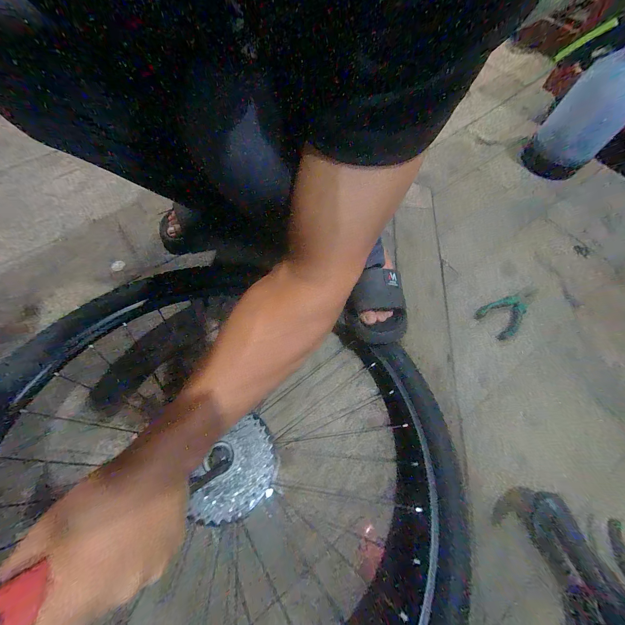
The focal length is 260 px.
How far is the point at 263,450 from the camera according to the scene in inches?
13.62

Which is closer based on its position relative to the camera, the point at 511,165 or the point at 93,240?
the point at 93,240

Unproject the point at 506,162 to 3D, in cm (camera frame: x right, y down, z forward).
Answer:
(51.0, -39.5, 69.1)

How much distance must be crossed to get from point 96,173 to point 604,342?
1.234 meters

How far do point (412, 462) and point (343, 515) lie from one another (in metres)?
0.136

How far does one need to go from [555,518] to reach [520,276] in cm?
43.2

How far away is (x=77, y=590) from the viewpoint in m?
0.145

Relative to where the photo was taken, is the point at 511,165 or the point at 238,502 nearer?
the point at 238,502

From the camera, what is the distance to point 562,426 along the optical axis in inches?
18.08

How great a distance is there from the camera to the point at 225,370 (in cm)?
21.4

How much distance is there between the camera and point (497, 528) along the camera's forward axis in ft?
1.286

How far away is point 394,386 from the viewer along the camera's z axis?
45.2 cm

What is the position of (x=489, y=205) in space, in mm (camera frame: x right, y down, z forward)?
(440, -267, 654)

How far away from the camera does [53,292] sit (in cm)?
53.4

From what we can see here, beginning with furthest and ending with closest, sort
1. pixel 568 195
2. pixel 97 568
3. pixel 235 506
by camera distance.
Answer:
pixel 568 195 → pixel 235 506 → pixel 97 568

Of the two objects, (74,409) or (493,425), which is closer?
(74,409)

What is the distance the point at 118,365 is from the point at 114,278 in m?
0.217

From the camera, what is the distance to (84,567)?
15.2cm

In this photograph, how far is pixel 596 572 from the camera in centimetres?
35.8

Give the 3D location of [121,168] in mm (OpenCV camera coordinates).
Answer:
(-251, -190, 346)

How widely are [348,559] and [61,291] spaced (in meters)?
0.713

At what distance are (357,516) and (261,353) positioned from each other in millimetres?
358

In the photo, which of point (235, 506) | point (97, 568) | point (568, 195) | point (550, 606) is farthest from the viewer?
point (568, 195)
